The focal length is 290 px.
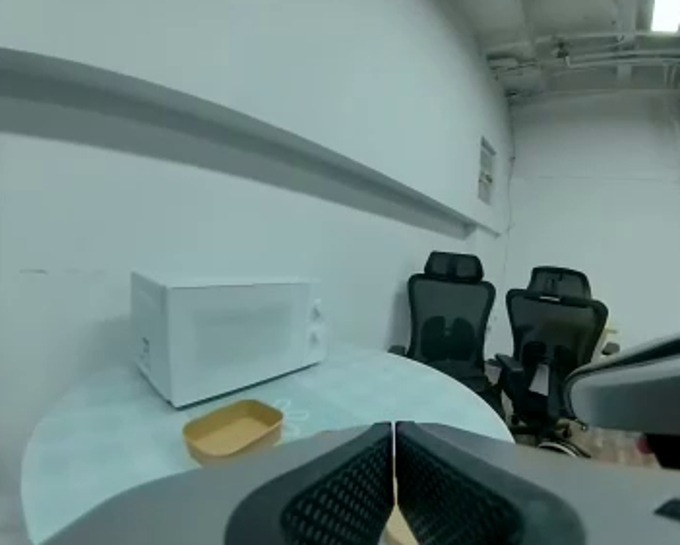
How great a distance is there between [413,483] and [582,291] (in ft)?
4.892

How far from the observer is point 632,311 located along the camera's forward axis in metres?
1.925

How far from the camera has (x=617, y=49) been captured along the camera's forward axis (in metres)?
1.496

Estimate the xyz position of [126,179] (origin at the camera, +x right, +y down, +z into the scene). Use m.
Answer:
(-0.622, -0.267, 0.758)

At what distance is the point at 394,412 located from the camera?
0.608m

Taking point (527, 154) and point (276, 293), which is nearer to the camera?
point (276, 293)

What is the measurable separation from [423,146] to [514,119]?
2.274 metres

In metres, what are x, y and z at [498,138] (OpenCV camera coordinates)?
(1.568, -1.383, 2.547)

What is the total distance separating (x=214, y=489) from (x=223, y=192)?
3.406 feet

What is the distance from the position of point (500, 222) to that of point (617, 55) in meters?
1.978

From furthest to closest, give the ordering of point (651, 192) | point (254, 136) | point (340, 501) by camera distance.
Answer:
point (651, 192) → point (254, 136) → point (340, 501)

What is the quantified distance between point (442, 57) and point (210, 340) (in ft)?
7.011

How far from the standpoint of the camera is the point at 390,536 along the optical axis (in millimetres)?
265

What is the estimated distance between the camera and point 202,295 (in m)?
0.564

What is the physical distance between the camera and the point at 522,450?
0.067 m

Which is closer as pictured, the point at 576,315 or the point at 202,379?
the point at 202,379

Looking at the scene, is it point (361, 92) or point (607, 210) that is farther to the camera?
point (607, 210)

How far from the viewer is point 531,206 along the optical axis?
2700mm

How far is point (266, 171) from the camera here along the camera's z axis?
1081 millimetres

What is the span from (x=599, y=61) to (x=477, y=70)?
3.858 ft

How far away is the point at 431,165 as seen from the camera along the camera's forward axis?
5.364ft

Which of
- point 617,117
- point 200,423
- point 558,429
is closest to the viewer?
point 200,423

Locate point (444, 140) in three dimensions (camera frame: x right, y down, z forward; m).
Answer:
(0.663, -0.874, 1.743)
